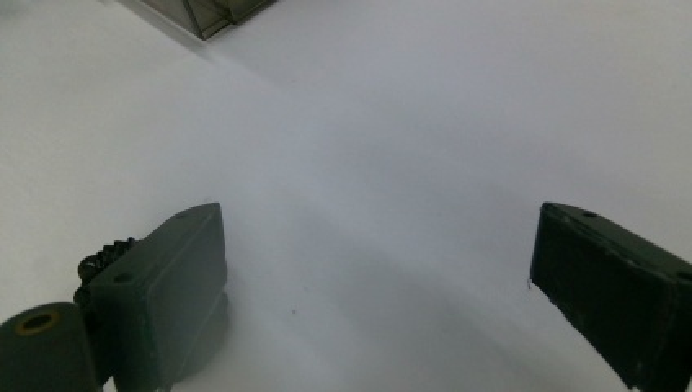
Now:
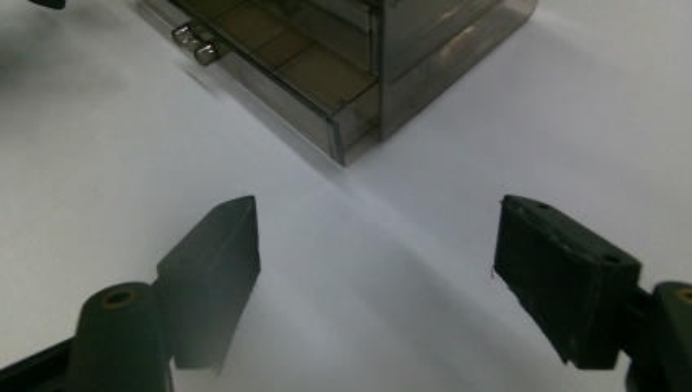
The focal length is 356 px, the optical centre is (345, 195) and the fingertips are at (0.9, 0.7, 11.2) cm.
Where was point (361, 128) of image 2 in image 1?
[220, 14]
